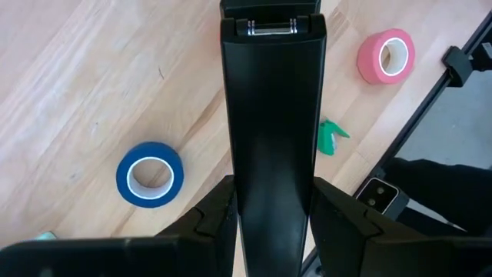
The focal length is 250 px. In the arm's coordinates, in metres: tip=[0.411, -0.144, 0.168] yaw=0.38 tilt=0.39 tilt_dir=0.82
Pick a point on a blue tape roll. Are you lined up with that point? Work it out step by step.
Blue tape roll: at (146, 197)
Spot straight below the gripper: (270, 184)
Offset right in the picture: about -0.059 m
Offset up in the picture: about -0.055 m
Picture right, in the arm's axes = (cos(yaw), sin(yaw)) = (cos(0.38), sin(0.38)) = (0.929, 0.371)
Picture up, in the arm's axes = (-sin(yaw), cos(yaw)) = (-0.371, 0.929)
Move = offset right * picture right + offset up * picture up = -0.059 * (0.929, 0.371) + (-0.055) * (-0.371, 0.929) = (-0.034, -0.073) m
New position = tip + move = (0.411, -0.144) + (-0.034, -0.073) = (0.377, -0.217) m
Distance to move = sqrt((-0.034)^2 + (-0.073)^2) = 0.081 m
Lined up (within 0.02 m)? 0.081 >= 0.02, so no
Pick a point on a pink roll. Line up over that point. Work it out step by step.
Pink roll: at (393, 38)
Spot straight below the gripper: (270, 184)
Offset right in the picture: about 0.215 m
Offset up in the picture: about 0.101 m
Picture right, in the arm's axes = (cos(yaw), sin(yaw)) = (cos(0.38), sin(0.38)) = (0.929, 0.371)
Picture up, in the arm's axes = (-sin(yaw), cos(yaw)) = (-0.371, 0.929)
Move = offset right * picture right + offset up * picture up = 0.215 * (0.929, 0.371) + 0.101 * (-0.371, 0.929) = (0.162, 0.174) m
New position = tip + move = (0.411, -0.144) + (0.162, 0.174) = (0.573, 0.030) m
Distance to move = sqrt(0.162^2 + 0.174^2) = 0.238 m
Lined up before moving (within 0.02 m)? 0.238 >= 0.02, so no
